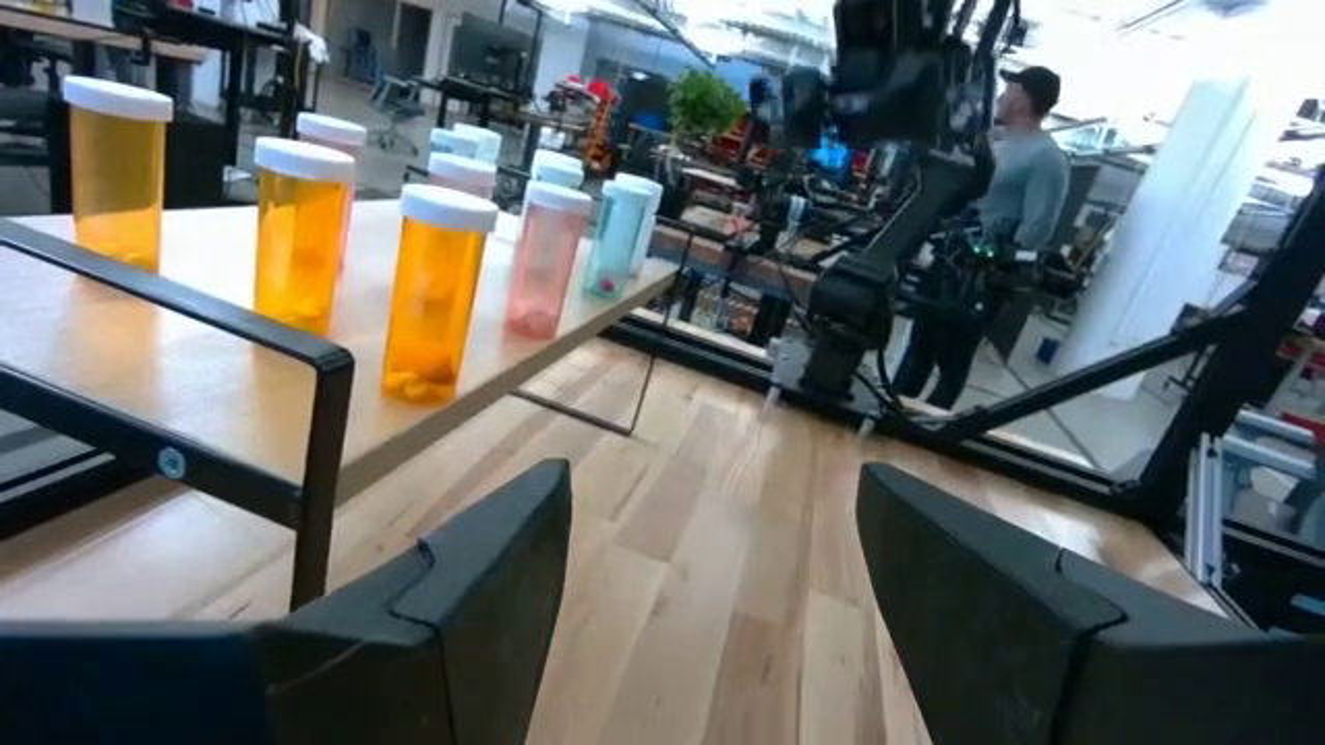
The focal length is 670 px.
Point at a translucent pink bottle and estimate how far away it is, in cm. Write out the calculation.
Pixel: (560, 205)
Edge pixels: (534, 338), (560, 187)
Size in the image = sqrt((560 - 534)^2 + (338 - 187)^2) = 153 px
Real size ≈ 6.3 cm
Distance from the camera = focal length * real size / size in the image = 670 * 6.3 / 153 = 27.6 cm
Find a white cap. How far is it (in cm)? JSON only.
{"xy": [104, 96], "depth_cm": 19.8}
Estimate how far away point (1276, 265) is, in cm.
61.3
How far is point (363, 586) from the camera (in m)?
0.064
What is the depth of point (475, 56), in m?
4.711
